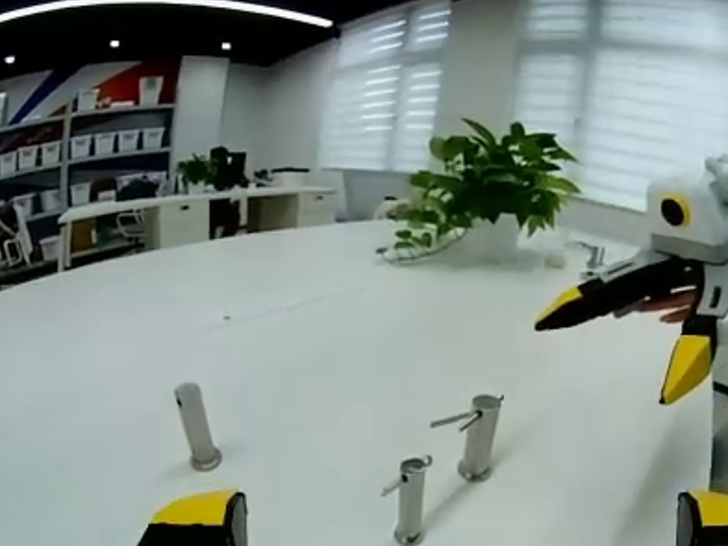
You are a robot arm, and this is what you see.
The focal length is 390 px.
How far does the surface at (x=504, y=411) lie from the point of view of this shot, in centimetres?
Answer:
about 32.9 centimetres
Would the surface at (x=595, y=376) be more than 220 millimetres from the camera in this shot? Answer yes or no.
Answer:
yes
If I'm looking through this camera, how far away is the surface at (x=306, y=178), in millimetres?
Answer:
about 4006 millimetres
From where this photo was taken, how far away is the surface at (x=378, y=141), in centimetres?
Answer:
about 350.4 centimetres
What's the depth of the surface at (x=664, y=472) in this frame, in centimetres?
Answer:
about 22.2 centimetres
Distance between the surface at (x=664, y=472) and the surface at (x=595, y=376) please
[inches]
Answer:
about 6.9 inches
